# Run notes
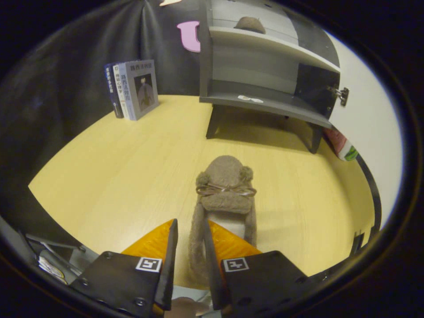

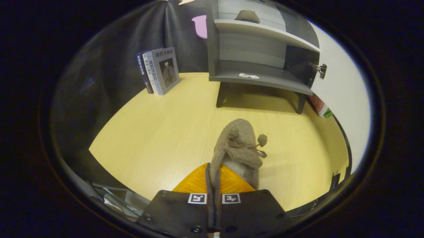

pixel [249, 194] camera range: 2.6 inches
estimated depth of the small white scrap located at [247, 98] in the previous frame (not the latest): 11.8 inches
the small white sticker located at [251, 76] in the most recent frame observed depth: 10.8 inches
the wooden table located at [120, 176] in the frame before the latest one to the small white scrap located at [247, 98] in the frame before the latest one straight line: 13.6 inches
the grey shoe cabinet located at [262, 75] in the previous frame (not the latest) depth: 17.2 inches
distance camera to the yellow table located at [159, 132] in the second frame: 11.7 inches
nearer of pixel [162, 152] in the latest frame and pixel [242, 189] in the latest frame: pixel [242, 189] in the latest frame
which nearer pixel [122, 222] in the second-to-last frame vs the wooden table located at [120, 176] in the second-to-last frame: pixel [122, 222] in the second-to-last frame
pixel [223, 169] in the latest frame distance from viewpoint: 5.0 inches
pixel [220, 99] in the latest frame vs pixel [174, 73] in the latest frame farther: pixel [174, 73] in the latest frame
